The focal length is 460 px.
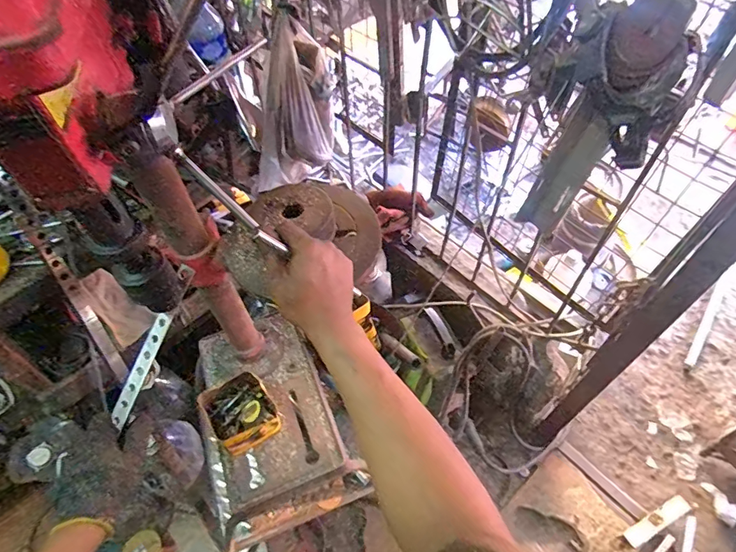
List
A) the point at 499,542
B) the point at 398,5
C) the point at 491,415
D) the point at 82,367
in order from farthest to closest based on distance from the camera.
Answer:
1. the point at 491,415
2. the point at 82,367
3. the point at 398,5
4. the point at 499,542

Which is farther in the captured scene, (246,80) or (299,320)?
(246,80)

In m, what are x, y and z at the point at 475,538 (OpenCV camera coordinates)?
(0.075, 0.183, 0.325)

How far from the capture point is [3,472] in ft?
3.576

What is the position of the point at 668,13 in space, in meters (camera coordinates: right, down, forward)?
(0.344, -0.301, 0.505)

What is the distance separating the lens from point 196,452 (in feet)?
3.594

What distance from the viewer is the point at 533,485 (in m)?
1.297

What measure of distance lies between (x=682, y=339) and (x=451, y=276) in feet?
3.287

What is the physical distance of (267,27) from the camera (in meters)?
1.108

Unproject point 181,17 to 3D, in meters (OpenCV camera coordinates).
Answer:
(-0.475, -0.660, 1.146)

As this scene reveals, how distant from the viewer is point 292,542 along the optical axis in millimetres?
1205

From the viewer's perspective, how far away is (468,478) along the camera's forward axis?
35.6cm

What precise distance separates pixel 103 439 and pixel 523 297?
1104mm

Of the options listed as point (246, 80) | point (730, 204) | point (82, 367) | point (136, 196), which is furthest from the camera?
point (246, 80)

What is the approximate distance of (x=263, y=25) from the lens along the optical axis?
1.102 meters

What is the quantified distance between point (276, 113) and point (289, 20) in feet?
0.603

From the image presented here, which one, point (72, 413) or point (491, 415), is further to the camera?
point (491, 415)

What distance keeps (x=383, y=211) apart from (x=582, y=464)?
90.9 cm

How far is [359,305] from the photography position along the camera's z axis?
102.6cm

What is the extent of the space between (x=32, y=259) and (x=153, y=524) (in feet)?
2.433

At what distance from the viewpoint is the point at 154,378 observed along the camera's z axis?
3.575 feet

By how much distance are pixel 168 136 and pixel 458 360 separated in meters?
0.859
